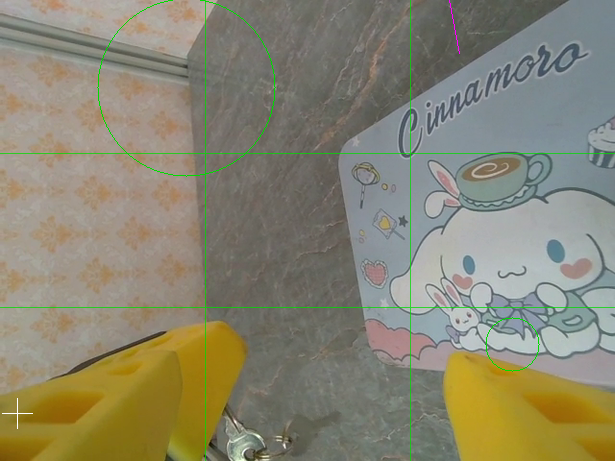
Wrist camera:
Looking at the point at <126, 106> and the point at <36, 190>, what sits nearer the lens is the point at <36, 190>.
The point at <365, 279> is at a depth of 21 cm.
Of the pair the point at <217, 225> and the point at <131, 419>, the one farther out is the point at <217, 225>.
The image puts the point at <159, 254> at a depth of 69 cm.
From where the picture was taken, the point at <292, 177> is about 41 cm away.
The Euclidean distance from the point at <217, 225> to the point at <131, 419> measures 53 cm.
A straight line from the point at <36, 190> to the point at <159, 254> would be 22 cm long.
